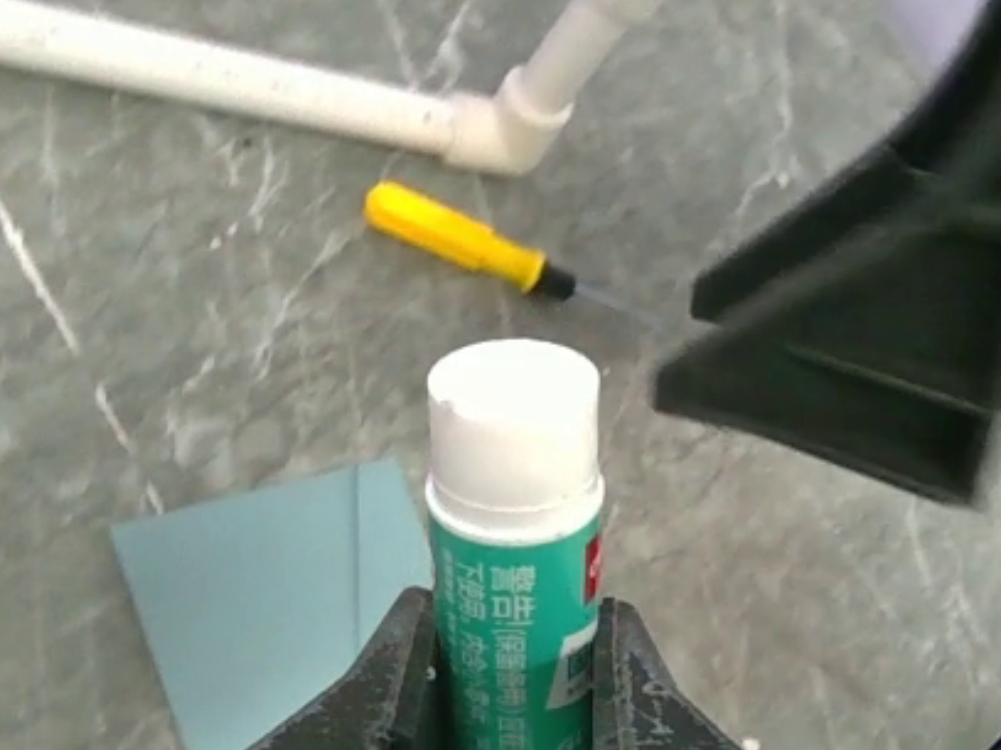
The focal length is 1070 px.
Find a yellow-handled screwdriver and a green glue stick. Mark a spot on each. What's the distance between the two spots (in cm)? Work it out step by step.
Yellow-handled screwdriver: pixel (461, 232), depth ≈ 46.7 cm
Green glue stick: pixel (517, 608), depth ≈ 11.3 cm
Offset across the image ≈ 13.4 cm
Depth offset = 46.7 − 11.3 = 35.4 cm
Total distance = √(offset across the image² + depth offset²) = √(13.4² + 35.4²) = 37.9 cm
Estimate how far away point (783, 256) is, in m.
0.28
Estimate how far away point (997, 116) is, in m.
0.20
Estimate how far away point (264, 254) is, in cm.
43.5
